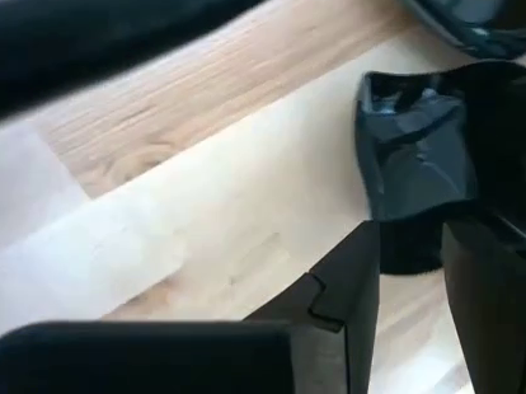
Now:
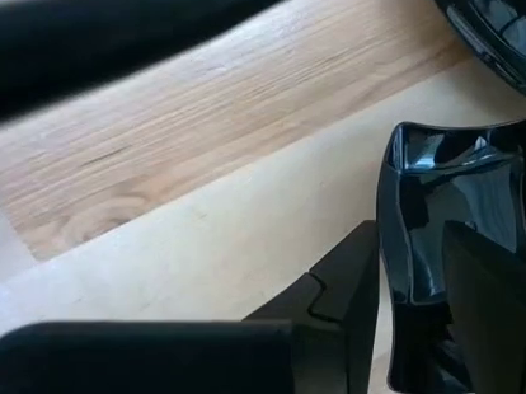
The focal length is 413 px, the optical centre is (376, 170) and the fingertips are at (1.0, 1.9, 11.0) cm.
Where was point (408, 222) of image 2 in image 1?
[379, 160]
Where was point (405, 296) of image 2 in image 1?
[379, 210]
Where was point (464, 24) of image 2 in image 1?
out of view
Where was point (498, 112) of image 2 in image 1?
[441, 63]
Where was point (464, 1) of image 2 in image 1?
out of view
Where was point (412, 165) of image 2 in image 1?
[378, 112]
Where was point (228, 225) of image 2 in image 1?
[237, 164]
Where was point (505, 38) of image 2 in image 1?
[442, 7]
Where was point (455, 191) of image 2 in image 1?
[411, 127]
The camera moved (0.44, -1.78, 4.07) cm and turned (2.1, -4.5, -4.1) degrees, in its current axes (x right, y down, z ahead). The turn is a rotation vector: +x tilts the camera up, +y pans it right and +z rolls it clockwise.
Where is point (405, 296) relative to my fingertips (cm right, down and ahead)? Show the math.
Match in image 1: (379, 210)
Lens distortion: small
With the camera's turn undone = (379, 210) rotated by (-2.1, 4.5, 4.1) degrees = (408, 227)
Disparity in y = 227 - 296 = -69 px
Pixels from centre = 227 - 170 = 57 px
Depth = (focal length * move down - pixels from centre * move ahead) / disparity = (413 * (-1.78) - 57 * 4.07) / (-69) = (-735.14 - 231.99) / (-69) = -967.13 / (-69) = 14.0 cm
Right of the camera = (x - centre x) * depth / focal length = (405 - 376) * 14.0 / 413 = 1.0 cm
Down from the camera = (y - centre y) * depth / focal length = (296 - 170) * 14.0 / 413 = 4.3 cm
From the fingertips = (right, down, depth) - fingertips = (1.0, 4.3, 14.0) - (1.0, 1.9, 11.0) = (0.0, 2.4, 3.0) cm
Between the fingers? no
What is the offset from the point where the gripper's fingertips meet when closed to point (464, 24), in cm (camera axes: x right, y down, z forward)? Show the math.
Match in image 1: out of view, so can't triangulate
Depth by eye ~ 12.9 cm
Right of the camera = (x - centre x) * depth / focal length = (464 - 376) * 12.9 / 413 = 2.7 cm
Down from the camera = (y - centre y) * depth / focal length = (24 - 170) * 12.9 / 413 = -4.6 cm
From the fingertips = (right, down, depth) - fingertips = (2.7, -4.6, 12.9) - (1.0, 1.9, 11.0) = (1.7, -6.5, 1.9) cm
Between the fingers? no
